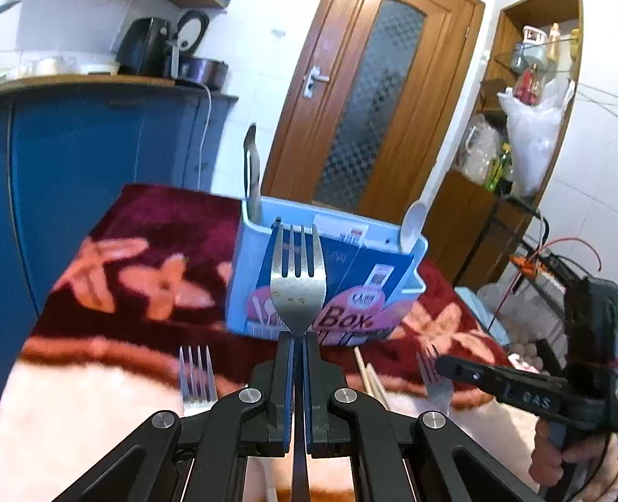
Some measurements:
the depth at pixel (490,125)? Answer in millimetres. Depth: 1024 mm.
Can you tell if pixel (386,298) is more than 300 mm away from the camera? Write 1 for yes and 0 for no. 0
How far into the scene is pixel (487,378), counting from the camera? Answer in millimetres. Its depth is about 161 mm.
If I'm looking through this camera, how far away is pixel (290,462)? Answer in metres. 0.147 m.
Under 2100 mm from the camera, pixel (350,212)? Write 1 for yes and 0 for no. 1
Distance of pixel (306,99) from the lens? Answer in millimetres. Somewhere near 1300 mm.
